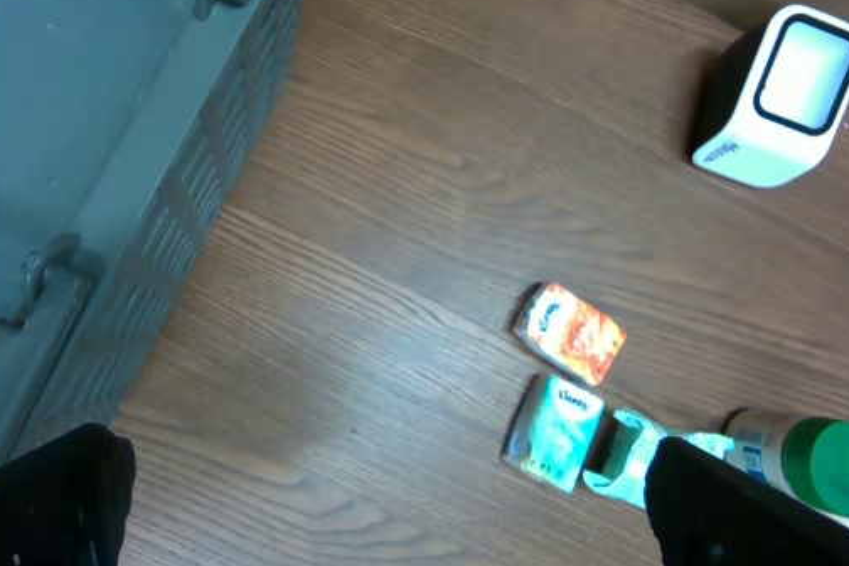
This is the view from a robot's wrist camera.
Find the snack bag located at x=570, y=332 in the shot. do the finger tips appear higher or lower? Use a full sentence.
In the shot, the finger tips appear lower than the snack bag located at x=570, y=332.
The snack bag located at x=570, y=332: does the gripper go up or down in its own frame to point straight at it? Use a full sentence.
In the gripper frame, pointing straight at the snack bag located at x=570, y=332 requires the gripper to move down.
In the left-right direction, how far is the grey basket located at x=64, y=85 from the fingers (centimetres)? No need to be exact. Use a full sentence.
Lining my fingers up with the grey basket located at x=64, y=85 takes a sideways move of 24 centimetres left.
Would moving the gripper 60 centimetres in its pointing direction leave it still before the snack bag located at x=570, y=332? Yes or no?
no
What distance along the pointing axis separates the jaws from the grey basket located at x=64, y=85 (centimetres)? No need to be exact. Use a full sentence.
The approach-axis offset between the TCP and the grey basket located at x=64, y=85 is 34 centimetres.
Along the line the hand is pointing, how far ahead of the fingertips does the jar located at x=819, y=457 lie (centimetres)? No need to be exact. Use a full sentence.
Ignoring sideways offset, the jar located at x=819, y=457 is ahead of the fingertips along the tool axis by 21 centimetres.
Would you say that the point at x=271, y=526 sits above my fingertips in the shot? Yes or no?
No.
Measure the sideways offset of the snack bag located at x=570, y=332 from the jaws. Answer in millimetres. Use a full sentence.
The left/right gap between the gripper fingers and the snack bag located at x=570, y=332 measures 141 millimetres right.
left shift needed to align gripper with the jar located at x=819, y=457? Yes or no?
no
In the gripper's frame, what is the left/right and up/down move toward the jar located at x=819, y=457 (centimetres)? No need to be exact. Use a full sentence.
In the gripper frame, pointing the fingers straight at the jar located at x=819, y=457 calls for a shift of 30 centimetres right and 21 centimetres down.
